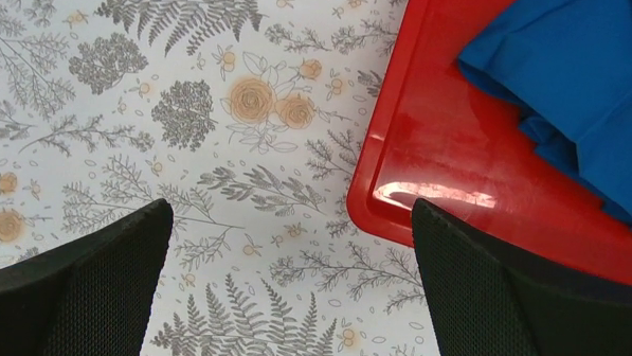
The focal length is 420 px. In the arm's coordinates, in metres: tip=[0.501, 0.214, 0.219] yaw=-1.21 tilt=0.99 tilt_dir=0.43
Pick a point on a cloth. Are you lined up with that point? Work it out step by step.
Cloth: at (555, 54)
Going straight down, the gripper lands at: (319, 205)
Gap right in the image ≈ 0.171 m
Gap up in the image ≈ 0.107 m
Image right, in the arm's axes = (cos(yaw), sin(yaw)) = (cos(-1.21), sin(-1.21)) = (0.353, -0.936)
Image up, in the arm's axes = (-sin(yaw), cos(yaw)) = (0.936, 0.353)
Move = gap right × image right + gap up × image up = 0.171 × (0.353, -0.936) + 0.107 × (0.936, 0.353) = (0.161, -0.122) m
New position = tip + move = (0.501, 0.214) + (0.161, -0.122) = (0.662, 0.092) m
Length of the move = √(0.161² + (-0.122)²) = 0.202 m
Lined up (within 0.02 m)? 0.202 ≥ 0.02, so no
